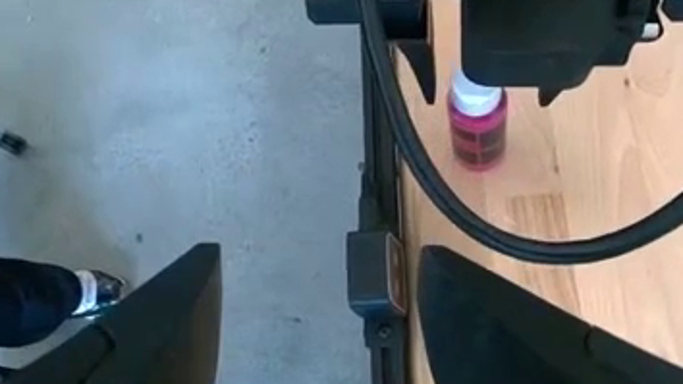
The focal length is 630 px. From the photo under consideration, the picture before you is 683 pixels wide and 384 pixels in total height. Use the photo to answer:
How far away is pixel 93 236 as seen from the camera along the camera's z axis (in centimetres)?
143.9

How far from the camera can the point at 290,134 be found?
1.427 meters

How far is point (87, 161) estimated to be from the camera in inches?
59.54

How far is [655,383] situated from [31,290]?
4.262 ft

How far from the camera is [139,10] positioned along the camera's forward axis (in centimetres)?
164.4

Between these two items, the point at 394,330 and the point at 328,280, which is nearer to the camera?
the point at 394,330

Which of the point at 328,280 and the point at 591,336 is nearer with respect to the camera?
the point at 591,336

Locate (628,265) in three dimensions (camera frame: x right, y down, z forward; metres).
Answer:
(0.168, 0.043, 0.394)

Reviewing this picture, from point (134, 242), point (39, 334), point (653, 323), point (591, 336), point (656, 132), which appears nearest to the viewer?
point (591, 336)

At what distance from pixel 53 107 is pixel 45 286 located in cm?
59.3

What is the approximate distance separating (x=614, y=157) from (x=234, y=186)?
107.8 cm

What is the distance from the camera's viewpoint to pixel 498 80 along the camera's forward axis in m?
0.243

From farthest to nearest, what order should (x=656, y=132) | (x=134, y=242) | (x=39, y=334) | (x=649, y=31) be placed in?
(x=134, y=242), (x=39, y=334), (x=656, y=132), (x=649, y=31)

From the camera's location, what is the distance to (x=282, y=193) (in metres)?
1.384

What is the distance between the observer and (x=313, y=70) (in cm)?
146.7

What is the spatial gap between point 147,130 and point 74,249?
33.8 cm

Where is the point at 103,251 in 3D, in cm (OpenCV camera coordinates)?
(-56.0, 14.1, 142.1)

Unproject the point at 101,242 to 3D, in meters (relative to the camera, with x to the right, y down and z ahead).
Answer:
(-0.568, 0.119, 1.430)

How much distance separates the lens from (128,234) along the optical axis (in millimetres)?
1424

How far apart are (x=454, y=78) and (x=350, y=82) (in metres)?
1.109

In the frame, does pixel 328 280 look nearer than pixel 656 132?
No

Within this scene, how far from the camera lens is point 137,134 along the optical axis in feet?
4.955

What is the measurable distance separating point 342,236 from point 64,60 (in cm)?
94.0
